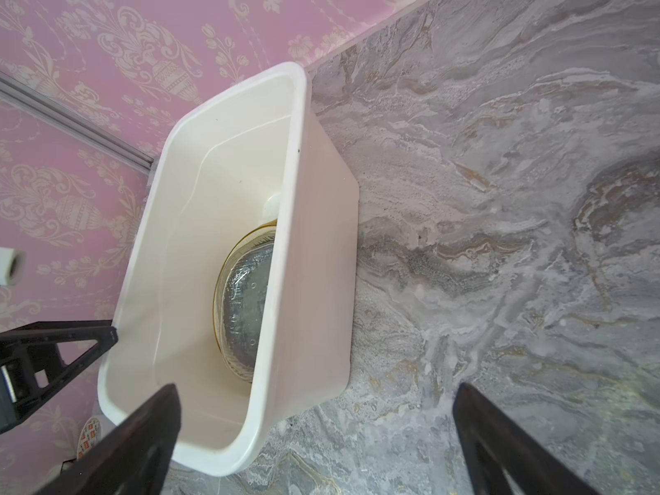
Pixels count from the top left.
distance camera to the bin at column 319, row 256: 27.7 cm
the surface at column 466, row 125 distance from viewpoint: 35.5 cm
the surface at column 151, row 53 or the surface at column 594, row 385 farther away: the surface at column 151, row 53
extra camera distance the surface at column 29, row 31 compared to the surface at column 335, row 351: 18.3 cm
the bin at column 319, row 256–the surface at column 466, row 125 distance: 24.7 cm
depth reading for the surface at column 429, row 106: 38.7 cm
